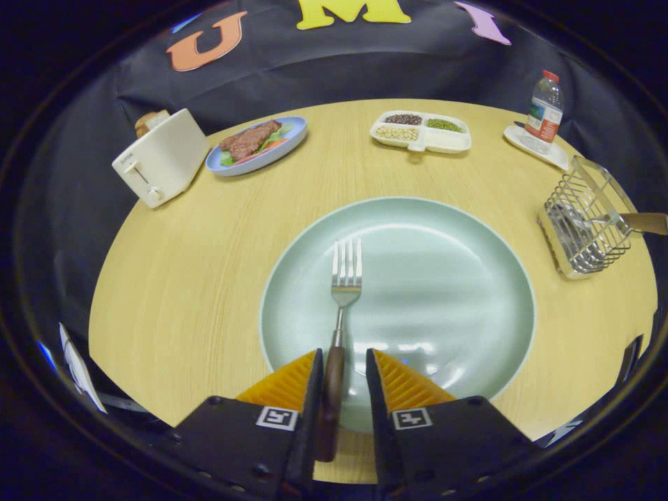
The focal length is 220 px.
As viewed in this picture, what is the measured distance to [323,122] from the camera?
0.395 metres

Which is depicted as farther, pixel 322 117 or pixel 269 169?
pixel 322 117

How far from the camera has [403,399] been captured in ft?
0.248

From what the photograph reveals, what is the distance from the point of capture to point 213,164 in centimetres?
33.1

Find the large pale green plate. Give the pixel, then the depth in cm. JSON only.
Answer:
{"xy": [458, 292], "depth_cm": 15.2}

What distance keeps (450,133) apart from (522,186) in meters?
0.147

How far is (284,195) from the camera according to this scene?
263mm

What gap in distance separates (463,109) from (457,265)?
0.548 metres

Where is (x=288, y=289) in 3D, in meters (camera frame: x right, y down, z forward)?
(-0.036, 0.035, 0.172)

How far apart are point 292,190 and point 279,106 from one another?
1.869 feet

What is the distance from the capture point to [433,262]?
0.557ft

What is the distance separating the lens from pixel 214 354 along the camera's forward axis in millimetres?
163

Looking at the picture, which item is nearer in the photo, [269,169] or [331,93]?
[269,169]

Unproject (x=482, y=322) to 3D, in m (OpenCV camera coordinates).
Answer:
(0.110, 0.062, 0.132)

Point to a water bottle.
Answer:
(543, 110)

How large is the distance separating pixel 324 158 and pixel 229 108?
0.585 meters

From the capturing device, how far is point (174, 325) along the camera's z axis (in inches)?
7.29

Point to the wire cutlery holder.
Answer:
[586, 223]

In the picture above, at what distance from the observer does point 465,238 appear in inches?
6.59

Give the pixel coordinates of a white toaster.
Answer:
(162, 158)

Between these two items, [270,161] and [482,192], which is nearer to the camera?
[482,192]

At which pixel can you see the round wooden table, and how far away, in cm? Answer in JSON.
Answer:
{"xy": [179, 279], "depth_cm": 21.9}

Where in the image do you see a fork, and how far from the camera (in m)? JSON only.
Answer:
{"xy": [344, 279], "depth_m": 0.176}
